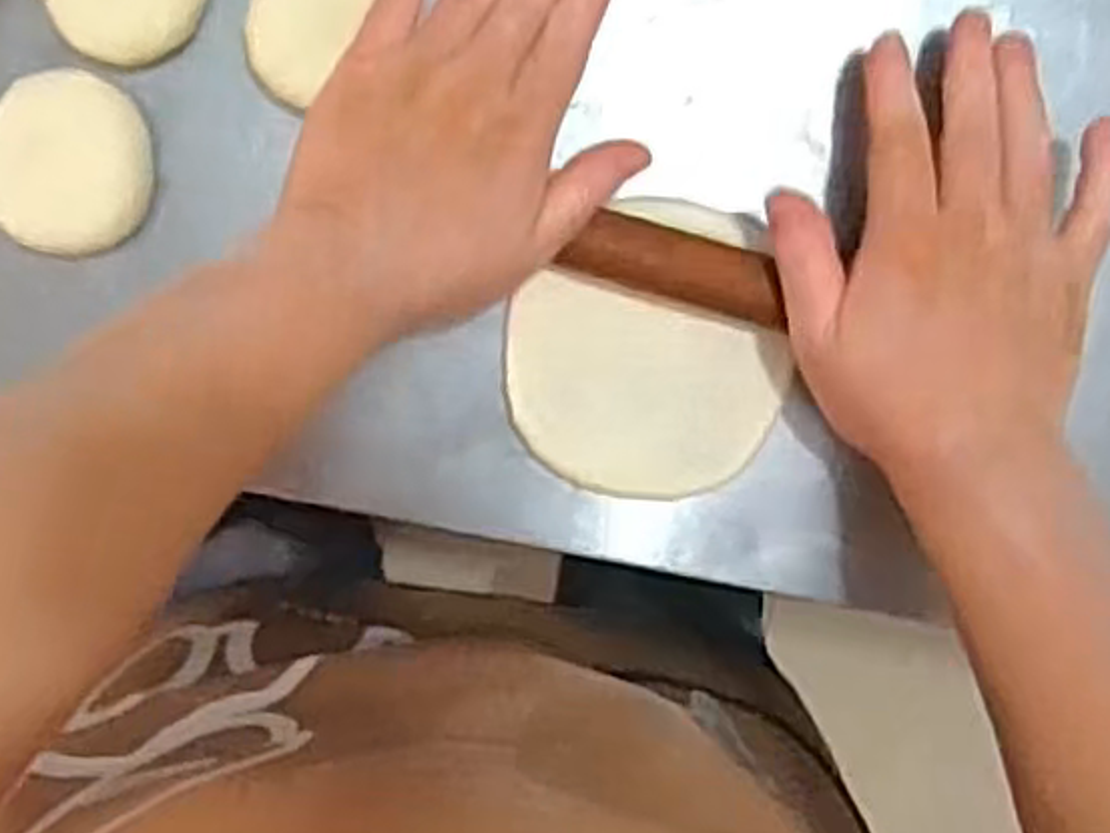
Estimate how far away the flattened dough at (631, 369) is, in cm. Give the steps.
Endpoints: (647, 199), (647, 502)
Physical size ≈ 11.9 cm
Size in the image = 502 - 199 = 303 px
Focal length ≈ 1310 px
Depth = focal length × physical size / size in the image = 1310 × 11.9 / 303 = 51.4 cm
